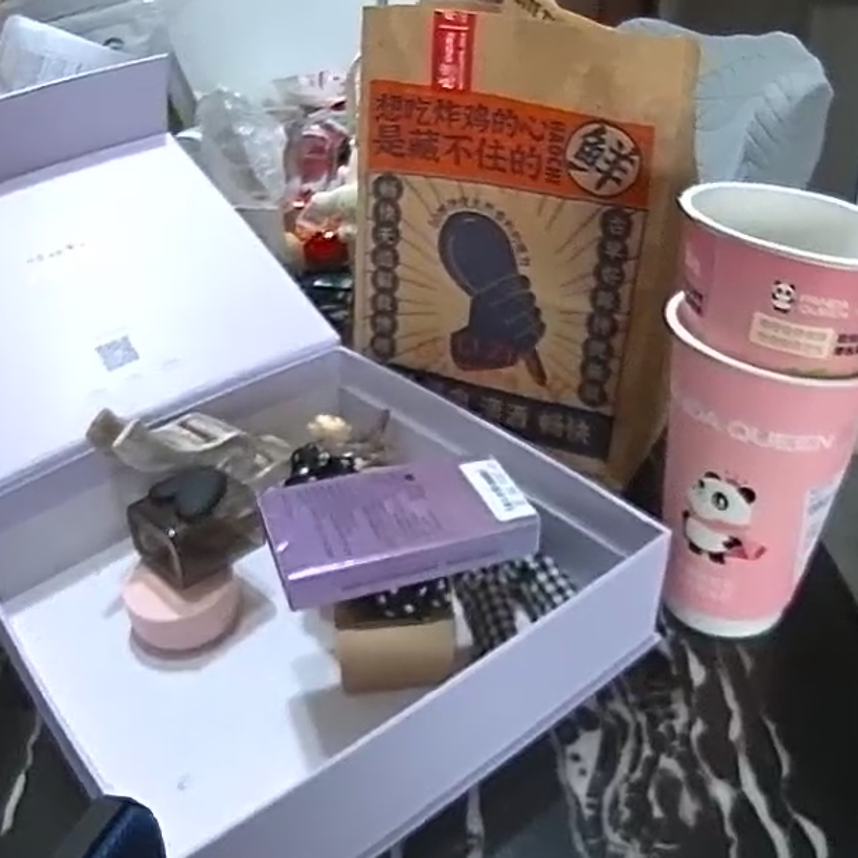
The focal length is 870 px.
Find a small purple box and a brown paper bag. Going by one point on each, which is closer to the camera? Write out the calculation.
Small purple box: at (400, 523), depth ≈ 29.2 cm
Brown paper bag: at (525, 155), depth ≈ 35.2 cm
Compare the depths: 29.2 < 35.2
Answer: small purple box
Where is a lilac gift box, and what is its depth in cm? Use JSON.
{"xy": [48, 258], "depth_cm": 40.7}
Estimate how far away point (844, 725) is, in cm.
33.1
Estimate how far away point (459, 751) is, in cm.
28.8
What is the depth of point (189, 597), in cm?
33.9
